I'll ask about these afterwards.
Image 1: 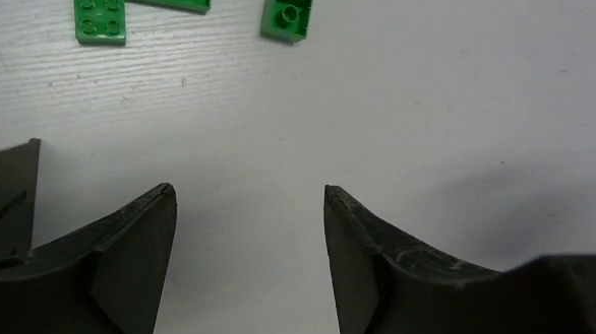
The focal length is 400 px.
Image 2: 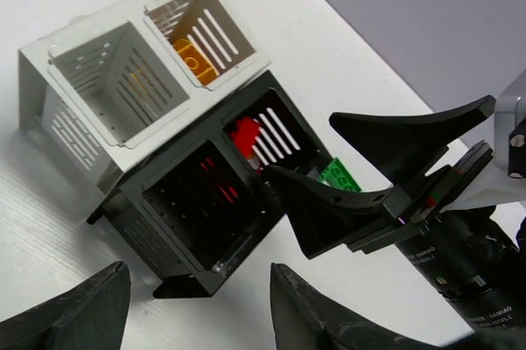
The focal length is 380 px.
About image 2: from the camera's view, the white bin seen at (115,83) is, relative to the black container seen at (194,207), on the left.
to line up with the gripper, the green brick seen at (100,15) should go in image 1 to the right.
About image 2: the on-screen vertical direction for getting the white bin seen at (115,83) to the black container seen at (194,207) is down
